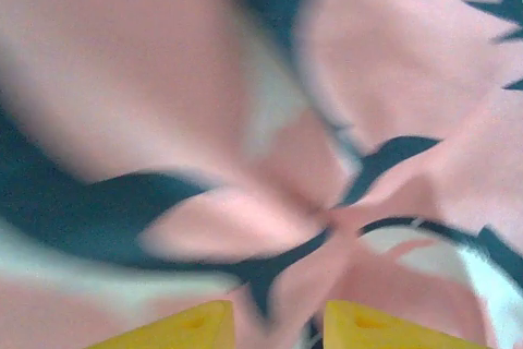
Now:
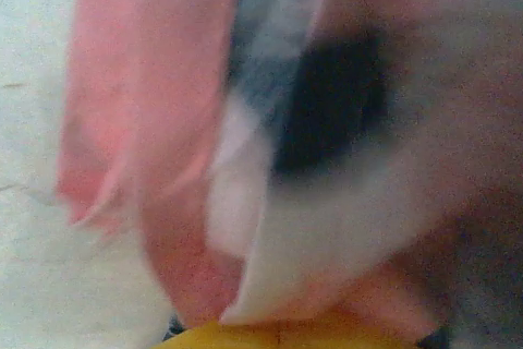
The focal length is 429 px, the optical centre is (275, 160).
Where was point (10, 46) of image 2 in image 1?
out of view
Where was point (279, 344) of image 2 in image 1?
on the gripper
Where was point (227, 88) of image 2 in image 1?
out of view
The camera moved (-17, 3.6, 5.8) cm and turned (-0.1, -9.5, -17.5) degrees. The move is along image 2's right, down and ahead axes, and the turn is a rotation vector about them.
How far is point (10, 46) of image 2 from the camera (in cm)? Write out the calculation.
Same point in image 1: out of view, so can't triangulate
Depth: about 6.3 cm
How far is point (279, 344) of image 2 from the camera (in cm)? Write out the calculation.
Same point in image 1: it moves with the camera, so can't triangulate
Depth: about 7.0 cm
